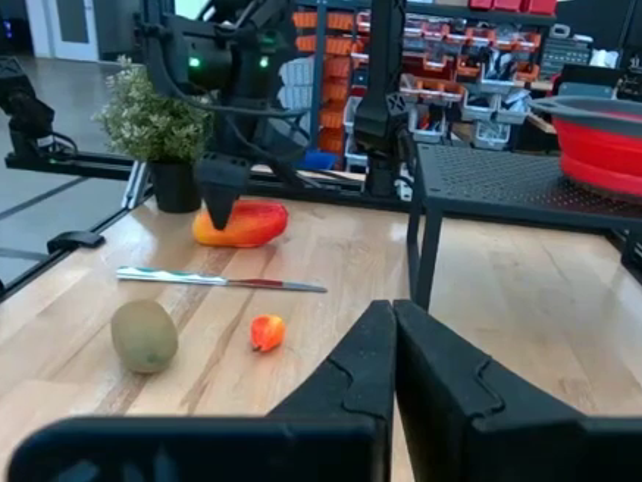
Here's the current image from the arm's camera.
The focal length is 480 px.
From the brown-green kiwi at pixel [143, 325] to the knife at pixel [130, 272]: what is the 3D move in camera-relative left/right, up/down and forward/back? Report lengths in centimeters. Count left and up and forward as positive.
+7.4, +3.1, +14.1
With fingers that open to 3cm, is the brown-green kiwi at pixel [143, 325] narrow enough for the gripper to close around it? True or false?
False.
